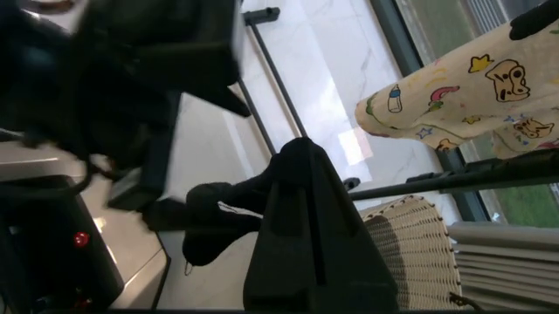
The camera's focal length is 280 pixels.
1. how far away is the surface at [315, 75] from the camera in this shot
1123mm
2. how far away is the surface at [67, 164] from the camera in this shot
542mm
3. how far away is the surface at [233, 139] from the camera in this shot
946mm
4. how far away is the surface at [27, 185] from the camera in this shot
514mm
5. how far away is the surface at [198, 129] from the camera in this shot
908mm
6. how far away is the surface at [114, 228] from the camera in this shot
558mm
